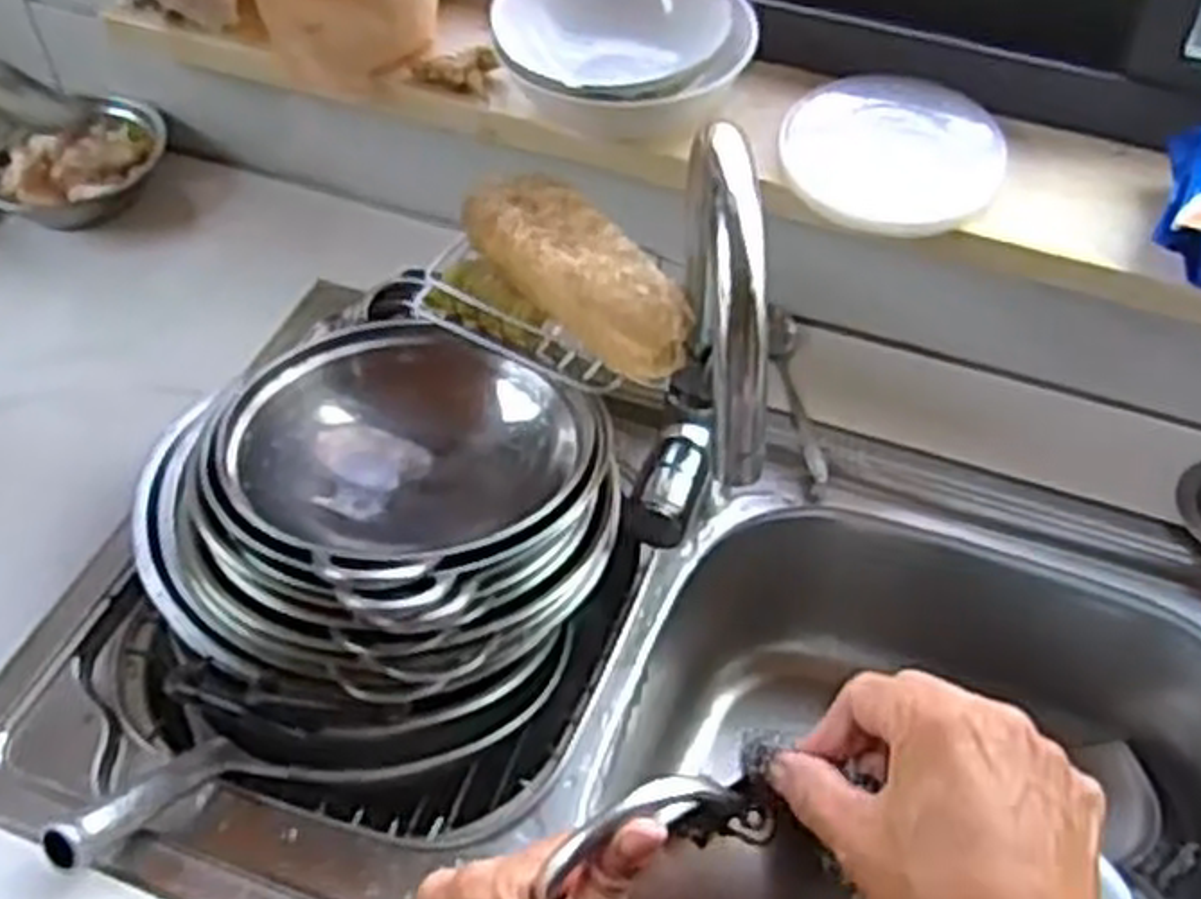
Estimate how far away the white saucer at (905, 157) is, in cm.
84.3
